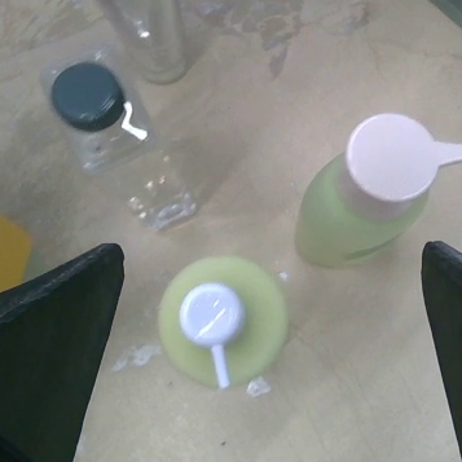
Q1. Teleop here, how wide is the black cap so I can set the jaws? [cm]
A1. about 3.4 cm

